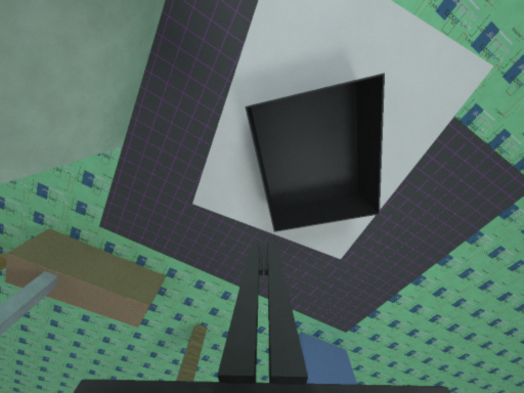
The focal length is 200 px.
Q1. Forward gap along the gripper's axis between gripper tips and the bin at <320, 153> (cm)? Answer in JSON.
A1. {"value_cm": 25.2}

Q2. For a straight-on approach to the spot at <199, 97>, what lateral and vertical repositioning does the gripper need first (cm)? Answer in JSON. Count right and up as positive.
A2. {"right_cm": -11.0, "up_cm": 8.1}

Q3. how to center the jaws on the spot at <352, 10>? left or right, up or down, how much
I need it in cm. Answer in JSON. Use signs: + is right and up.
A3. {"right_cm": 12.3, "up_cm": 19.1}

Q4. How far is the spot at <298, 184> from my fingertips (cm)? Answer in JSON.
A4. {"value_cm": 26.7}

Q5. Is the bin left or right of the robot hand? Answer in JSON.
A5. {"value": "right"}

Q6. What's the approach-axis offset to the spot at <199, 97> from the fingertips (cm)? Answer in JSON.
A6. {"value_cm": 26.3}

